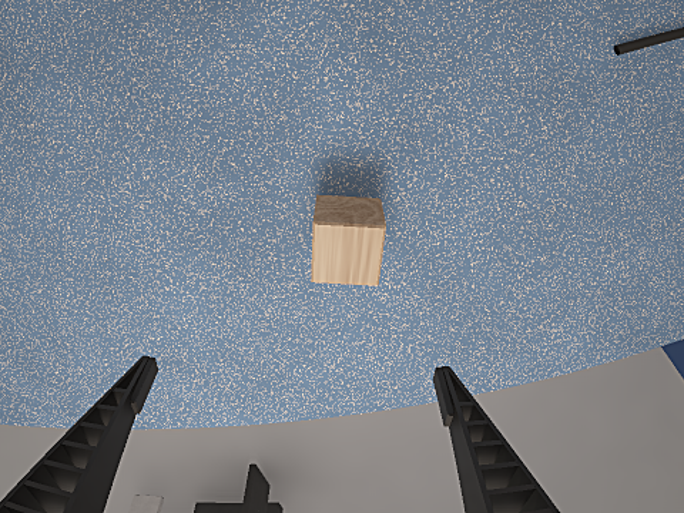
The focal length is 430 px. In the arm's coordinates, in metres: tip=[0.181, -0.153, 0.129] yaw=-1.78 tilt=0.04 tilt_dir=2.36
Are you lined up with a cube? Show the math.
Cube: pixel (348, 240)
Going straight down, the gripper lands at: (316, 190)
Offset right in the image ≈ 0.020 m
Offset up in the image ≈ -0.012 m
Image right, in the arm's axes = (cos(yaw), sin(yaw)) = (cos(-1.78), sin(-1.78)) = (-0.208, -0.978)
Image up, in the arm's axes = (-sin(yaw), cos(yaw)) = (0.978, -0.208)
Move = offset right × image right + offset up × image up = 0.020 × (-0.208, -0.978) + (-0.012) × (0.978, -0.208) = (-0.016, -0.017) m
Goal = tip + move = (0.181, -0.153) + (-0.016, -0.017) = (0.165, -0.170) m
Length of the move = √((-0.016)² + (-0.017)²) = 0.023 m
Lined up (within 0.02 m)? 0.023 ≥ 0.02, so no
